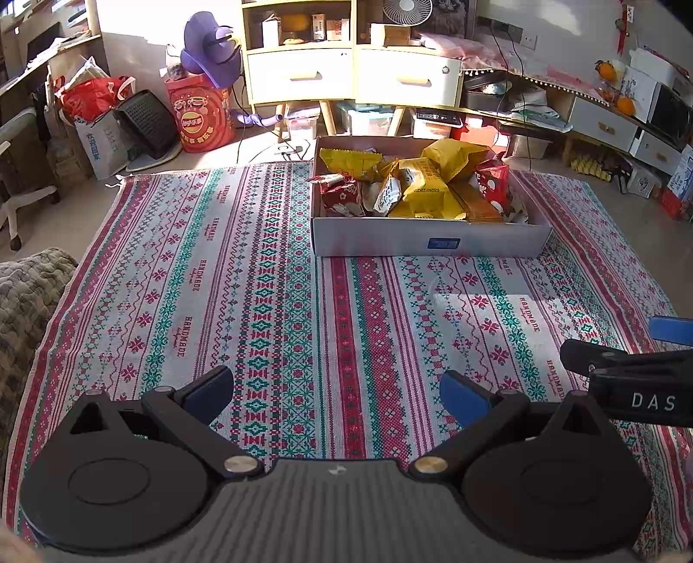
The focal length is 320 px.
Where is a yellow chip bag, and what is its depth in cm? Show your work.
Pixel: (354, 163)
Opposite edges: (323, 161), (374, 167)
Size in the image = sqrt((374 - 323)**2 + (167 - 161)**2) = 51 px
True size ~ 5.4 cm
Depth = focal length * true size / size in the image = 320 * 5.4 / 51 = 33.9 cm
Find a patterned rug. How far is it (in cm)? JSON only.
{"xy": [200, 272], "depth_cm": 29.8}
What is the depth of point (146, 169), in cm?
111.4
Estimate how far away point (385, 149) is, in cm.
40.9
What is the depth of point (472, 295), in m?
0.28
